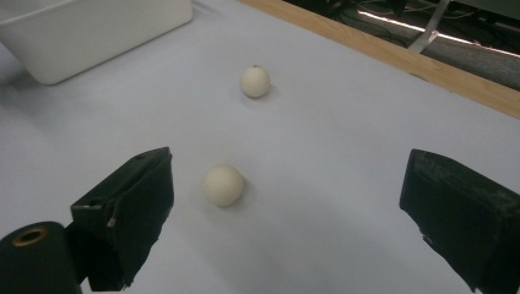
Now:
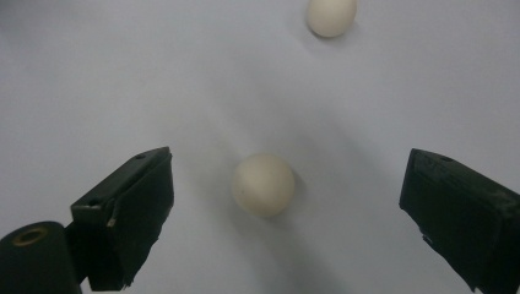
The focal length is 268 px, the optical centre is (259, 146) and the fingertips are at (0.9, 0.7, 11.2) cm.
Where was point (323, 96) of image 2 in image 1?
[260, 131]
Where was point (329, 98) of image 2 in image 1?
[265, 131]
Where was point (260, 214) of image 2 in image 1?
[222, 203]
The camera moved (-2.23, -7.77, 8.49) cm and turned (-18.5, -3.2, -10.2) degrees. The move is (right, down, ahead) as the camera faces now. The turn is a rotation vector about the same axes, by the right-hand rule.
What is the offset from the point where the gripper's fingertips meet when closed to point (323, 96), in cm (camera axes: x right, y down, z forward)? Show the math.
In image 1: (260, 131)
Lens distortion: small
Without the rotation = (260, 131) rotated by (18.5, 3.2, 10.2) degrees = (287, 42)
Parallax in y = 42 - 96 = -54 px
Pixels from centre = 42 - 146 = -104 px
Depth = (focal length * move down - pixels from centre * move ahead) / parallax = (268 * (-7.77) - (-104) * 8.49) / (-54) = (-2082.36 - (-882.96)) / (-54) = -1199.4 / (-54) = 22.2 cm
Right of the camera = (x - centre x) * depth / focal length = (323 - 259) * 22.2 / 268 = 5.3 cm
Down from the camera = (y - centre y) * depth / focal length = (96 - 146) * 22.2 / 268 = -4.1 cm
Offset = (right, down, depth) - fingertips = (5.3, -4.1, 22.2) - (0.9, 0.7, 11.2) = (4.4, -4.8, 11.0) cm
If I closed now, would that point be between the fingertips? no
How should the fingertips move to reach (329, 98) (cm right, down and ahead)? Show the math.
In image 1: (265, 131)
Lens distortion: small
Without the rotation = (265, 131) rotated by (18.5, 3.2, 10.2) degrees = (292, 42)
Parallax in y = 42 - 98 = -56 px
Pixels from centre = 42 - 146 = -104 px
Depth = (focal length * move down - pixels from centre * move ahead) / parallax = (268 * (-7.77) - (-104) * 8.49) / (-56) = (-2082.36 - (-882.96)) / (-56) = -1199.4 / (-56) = 21.4 cm
Right of the camera = (x - centre x) * depth / focal length = (329 - 259) * 21.4 / 268 = 5.6 cm
Down from the camera = (y - centre y) * depth / focal length = (98 - 146) * 21.4 / 268 = -3.8 cm
Offset = (right, down, depth) - fingertips = (5.6, -3.8, 21.4) - (0.9, 0.7, 11.2) = (4.7, -4.5, 10.2) cm
If I closed now, would that point be between the fingertips? no
